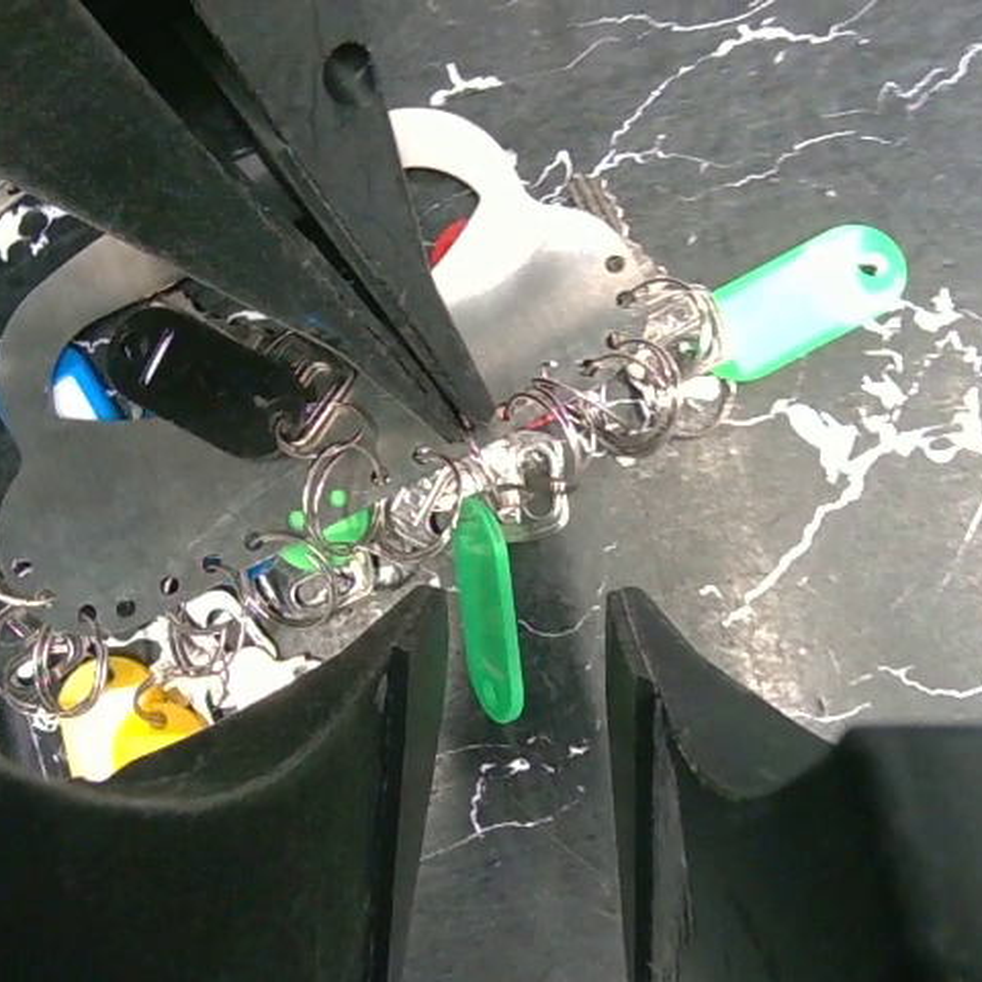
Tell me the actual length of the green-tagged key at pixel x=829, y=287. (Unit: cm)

4.5 centimetres

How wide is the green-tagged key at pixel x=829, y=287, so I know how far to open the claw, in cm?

2.2 centimetres

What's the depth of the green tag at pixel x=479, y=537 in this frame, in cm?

18.5 centimetres

